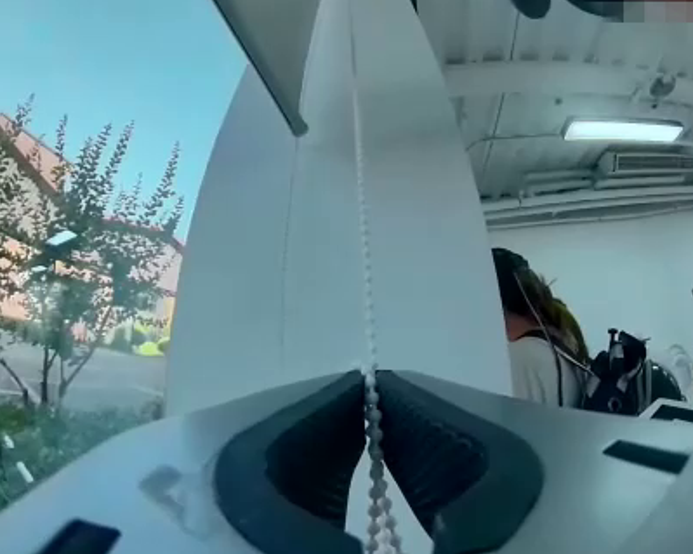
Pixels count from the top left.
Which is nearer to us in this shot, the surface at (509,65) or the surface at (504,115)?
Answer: surface at (509,65)
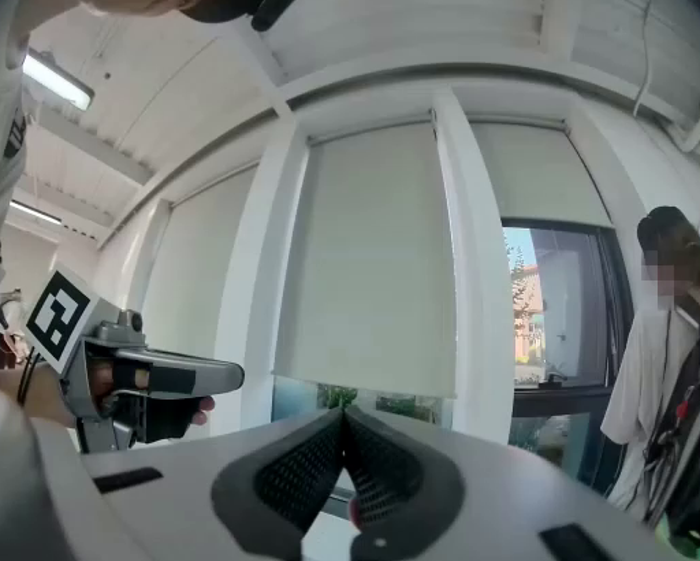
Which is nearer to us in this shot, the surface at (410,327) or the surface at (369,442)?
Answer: surface at (369,442)
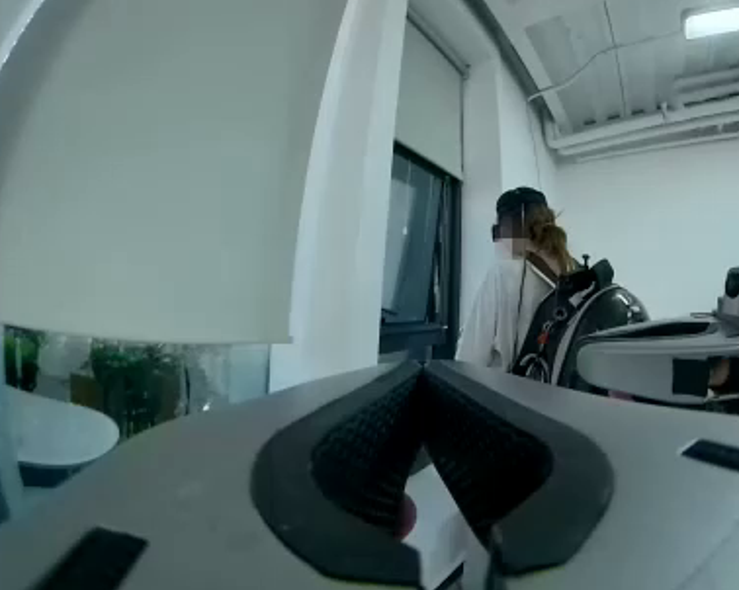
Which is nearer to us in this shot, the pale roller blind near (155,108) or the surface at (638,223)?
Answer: pale roller blind near (155,108)
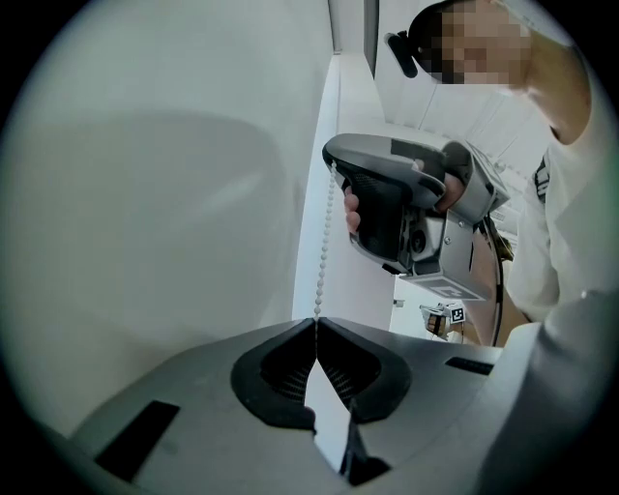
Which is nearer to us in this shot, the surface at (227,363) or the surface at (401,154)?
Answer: surface at (227,363)
